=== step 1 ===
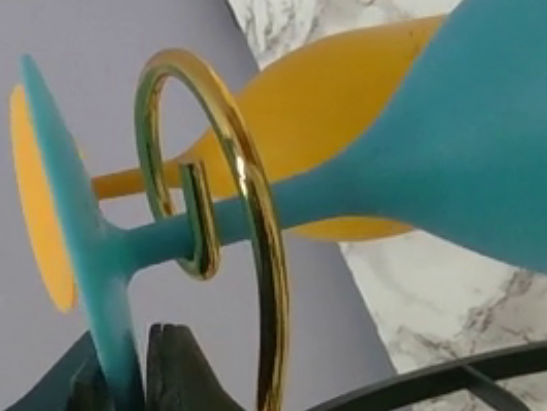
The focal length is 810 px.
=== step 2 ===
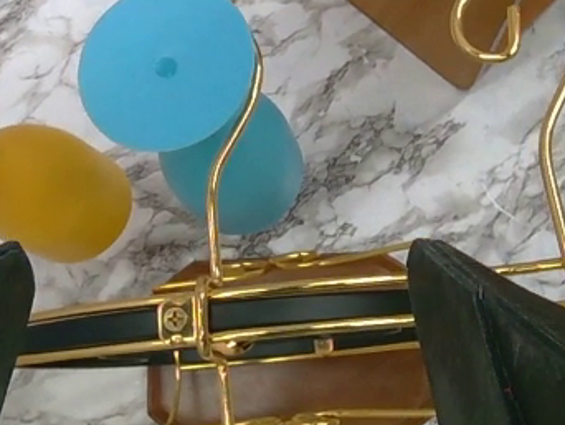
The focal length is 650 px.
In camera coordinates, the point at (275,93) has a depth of fifty-four centimetres.
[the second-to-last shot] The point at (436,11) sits forty-six centimetres from the camera.
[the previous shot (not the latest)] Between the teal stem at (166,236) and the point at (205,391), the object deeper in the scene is the teal stem at (166,236).
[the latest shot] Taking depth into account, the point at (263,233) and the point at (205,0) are twenty-eight centimetres apart.
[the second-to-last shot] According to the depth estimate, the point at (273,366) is fourteen centimetres from the camera.
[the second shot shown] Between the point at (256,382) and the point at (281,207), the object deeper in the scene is the point at (256,382).
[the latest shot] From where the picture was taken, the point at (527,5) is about fifty-two centimetres away.
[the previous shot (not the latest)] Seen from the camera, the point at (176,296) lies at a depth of fifty-seven centimetres.
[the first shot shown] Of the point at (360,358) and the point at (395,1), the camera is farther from the point at (360,358).
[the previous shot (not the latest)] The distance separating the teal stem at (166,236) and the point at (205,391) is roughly four centimetres.
